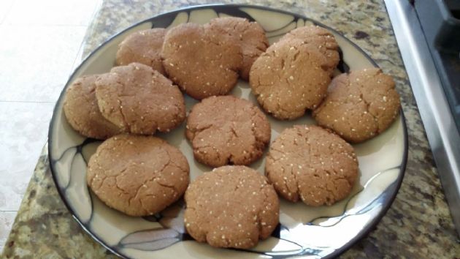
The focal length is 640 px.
- Does the round cookie at 137,174 have a width larger than 2 in? Format: JSON
- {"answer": true}
- Camera-to-round cookie at 137,174 range? Measure in inches. Format: JSON
- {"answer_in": 18.4}
